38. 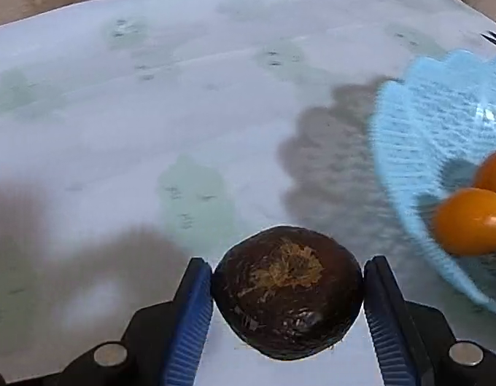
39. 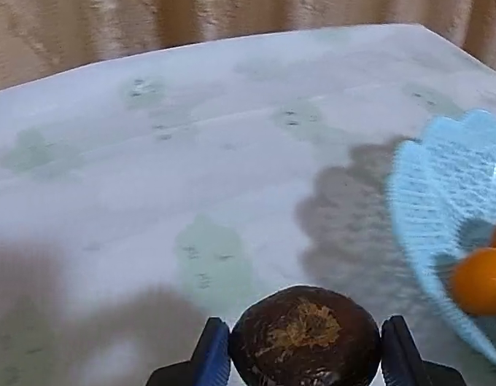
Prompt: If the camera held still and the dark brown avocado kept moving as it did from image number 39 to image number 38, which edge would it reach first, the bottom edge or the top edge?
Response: The top edge.

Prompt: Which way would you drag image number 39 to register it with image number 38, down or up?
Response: Up.

